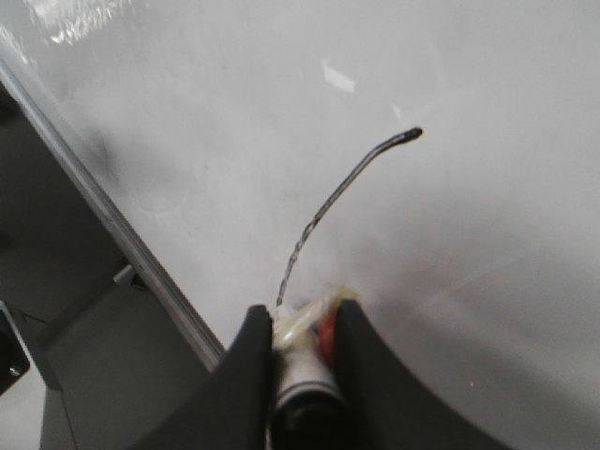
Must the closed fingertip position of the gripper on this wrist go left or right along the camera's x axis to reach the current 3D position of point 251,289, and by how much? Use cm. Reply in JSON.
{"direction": "left", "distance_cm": 2.8}

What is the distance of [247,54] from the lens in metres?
0.223

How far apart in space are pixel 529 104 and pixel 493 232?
0.043 metres

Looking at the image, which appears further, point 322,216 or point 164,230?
point 164,230

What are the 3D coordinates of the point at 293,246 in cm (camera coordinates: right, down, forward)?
(-0.5, 1.5, 21.8)

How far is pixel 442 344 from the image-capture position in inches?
6.84

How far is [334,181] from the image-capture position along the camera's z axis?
19.7cm

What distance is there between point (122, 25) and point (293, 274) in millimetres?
204

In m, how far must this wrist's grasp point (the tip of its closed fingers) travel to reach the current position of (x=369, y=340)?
0.029

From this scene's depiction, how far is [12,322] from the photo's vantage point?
43.9 centimetres

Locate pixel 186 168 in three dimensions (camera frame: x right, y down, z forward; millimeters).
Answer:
(-69, -28, 269)

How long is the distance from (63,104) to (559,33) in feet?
1.199

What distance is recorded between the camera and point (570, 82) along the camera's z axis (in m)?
0.137

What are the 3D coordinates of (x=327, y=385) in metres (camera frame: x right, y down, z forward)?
(0.005, 0.033, 0.089)

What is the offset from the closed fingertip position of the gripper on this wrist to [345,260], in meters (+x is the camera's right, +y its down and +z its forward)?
(0.017, -0.012, 0.081)

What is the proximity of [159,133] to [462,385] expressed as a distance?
0.218 m

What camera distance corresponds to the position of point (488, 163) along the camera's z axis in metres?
0.155

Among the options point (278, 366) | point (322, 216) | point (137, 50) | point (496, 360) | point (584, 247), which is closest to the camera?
point (278, 366)

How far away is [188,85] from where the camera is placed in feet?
0.847

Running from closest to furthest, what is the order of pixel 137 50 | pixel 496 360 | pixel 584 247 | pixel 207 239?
pixel 584 247 < pixel 496 360 < pixel 207 239 < pixel 137 50

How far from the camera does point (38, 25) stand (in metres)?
0.393

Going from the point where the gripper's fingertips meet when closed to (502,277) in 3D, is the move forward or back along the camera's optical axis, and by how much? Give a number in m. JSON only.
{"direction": "forward", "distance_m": 0.039}

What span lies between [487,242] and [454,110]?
0.047 meters

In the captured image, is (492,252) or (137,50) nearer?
(492,252)

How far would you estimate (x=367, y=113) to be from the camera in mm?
183

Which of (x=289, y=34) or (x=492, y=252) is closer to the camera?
(x=492, y=252)

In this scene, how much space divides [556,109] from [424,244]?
63 mm
